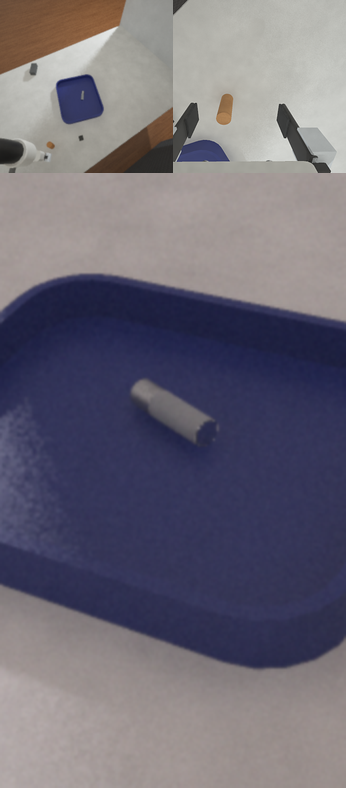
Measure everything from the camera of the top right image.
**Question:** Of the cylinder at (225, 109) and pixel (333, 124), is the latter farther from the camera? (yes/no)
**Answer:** yes

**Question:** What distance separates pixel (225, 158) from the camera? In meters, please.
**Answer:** 0.296

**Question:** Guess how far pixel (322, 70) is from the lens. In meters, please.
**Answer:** 0.250

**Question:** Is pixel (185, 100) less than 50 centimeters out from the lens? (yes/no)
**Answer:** yes

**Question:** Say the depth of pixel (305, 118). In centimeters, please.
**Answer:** 29.1

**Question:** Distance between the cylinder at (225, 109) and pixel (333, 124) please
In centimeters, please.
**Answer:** 24.4

